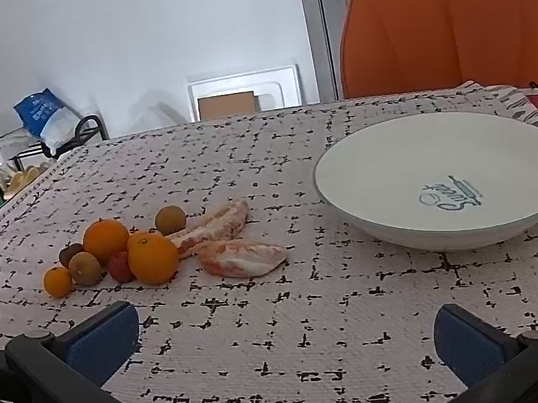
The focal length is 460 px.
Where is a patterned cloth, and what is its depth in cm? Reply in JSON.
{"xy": [324, 344], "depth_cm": 25.3}
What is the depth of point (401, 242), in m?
0.290
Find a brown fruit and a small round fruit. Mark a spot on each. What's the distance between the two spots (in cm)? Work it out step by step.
Brown fruit: pixel (85, 268), depth ~ 34.1 cm
Small round fruit: pixel (154, 257), depth ~ 32.5 cm
Difference across the image ~ 6.5 cm
Depth difference = 34.1 - 32.5 = 1.6 cm
Total distance = sqrt(difference across the image**2 + depth difference**2) = sqrt(6.5**2 + 1.6**2) = 6.7 cm
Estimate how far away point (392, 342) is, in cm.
24.3
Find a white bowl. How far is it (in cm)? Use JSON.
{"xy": [427, 181], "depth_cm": 38.2}
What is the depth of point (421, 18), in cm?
80.7
